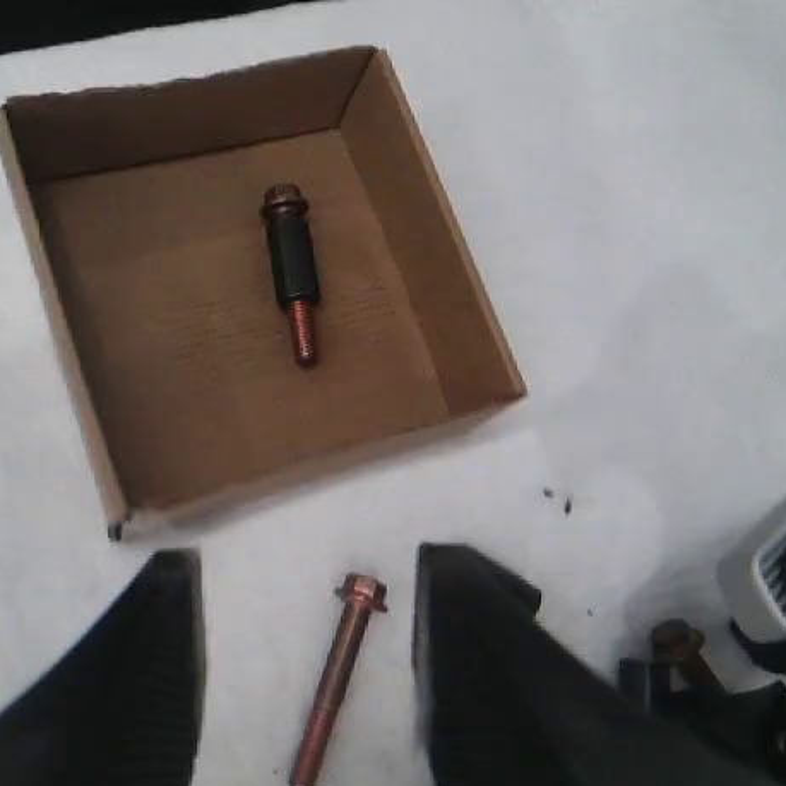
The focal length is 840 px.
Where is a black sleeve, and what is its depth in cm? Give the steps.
Position in the image: (291, 276)
Edges: (272, 262), (314, 256)
Span in pixels = √((314 - 272)² + (262 - 256)²) = 42 px
Real span ≈ 1.7 cm
Distance = focal length × real span / span in pixels = 840 × 1.7 / 42 = 34.0 cm
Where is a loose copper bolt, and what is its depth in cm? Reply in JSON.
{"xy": [334, 687], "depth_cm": 29.5}
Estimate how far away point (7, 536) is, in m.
0.296
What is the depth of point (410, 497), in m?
0.331
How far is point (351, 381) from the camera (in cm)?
34.2
